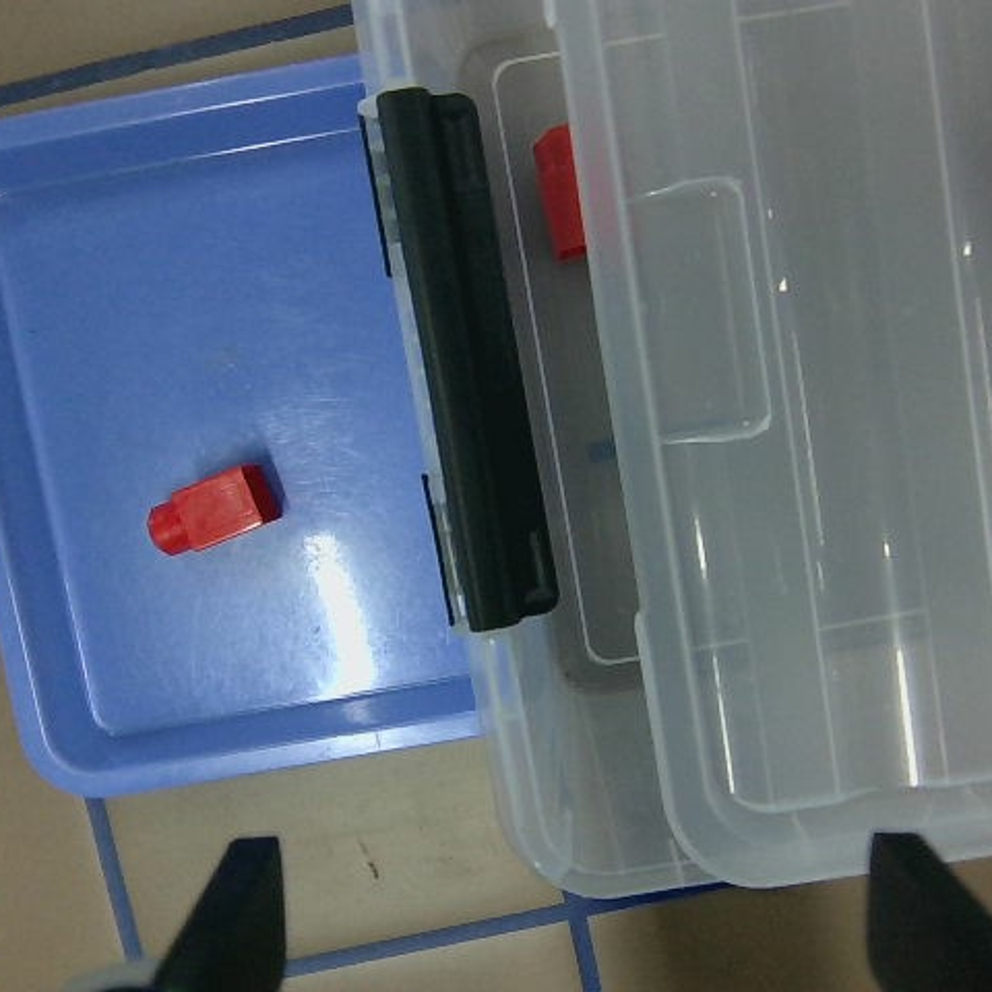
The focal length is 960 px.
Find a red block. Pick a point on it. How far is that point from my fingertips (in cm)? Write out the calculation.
Where the fingertips would meet: pixel (581, 843), depth ≈ 16.0 cm
Red block: pixel (234, 501), depth ≈ 47.0 cm
Ahead = object depth - fingertip depth = 47.0 - 16.0 = 31.0 cm
Right of the fingertips ≈ -14.7 cm
Down from the fingertips ≈ -5.5 cm
Straight-line distance = √(ahead² + right² + down²) = √(31.0² + (-14.7)² + (-5.5)²) = 34.7 cm
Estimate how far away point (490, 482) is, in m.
0.322
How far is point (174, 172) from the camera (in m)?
0.481
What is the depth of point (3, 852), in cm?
51.3
